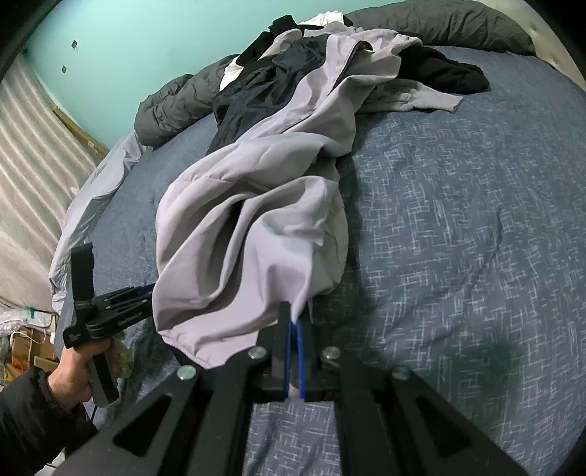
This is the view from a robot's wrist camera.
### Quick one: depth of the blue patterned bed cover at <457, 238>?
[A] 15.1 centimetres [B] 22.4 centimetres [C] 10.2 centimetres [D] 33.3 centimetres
[A] 15.1 centimetres

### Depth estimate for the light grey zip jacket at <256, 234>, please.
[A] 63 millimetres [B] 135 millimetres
[B] 135 millimetres

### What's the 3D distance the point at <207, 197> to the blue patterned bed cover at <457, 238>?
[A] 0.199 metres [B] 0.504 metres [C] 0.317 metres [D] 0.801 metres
[A] 0.199 metres

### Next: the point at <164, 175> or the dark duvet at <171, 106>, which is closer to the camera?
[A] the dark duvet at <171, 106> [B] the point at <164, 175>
[B] the point at <164, 175>

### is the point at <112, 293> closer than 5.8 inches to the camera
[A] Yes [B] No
[B] No

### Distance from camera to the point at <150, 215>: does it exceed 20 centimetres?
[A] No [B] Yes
[B] Yes

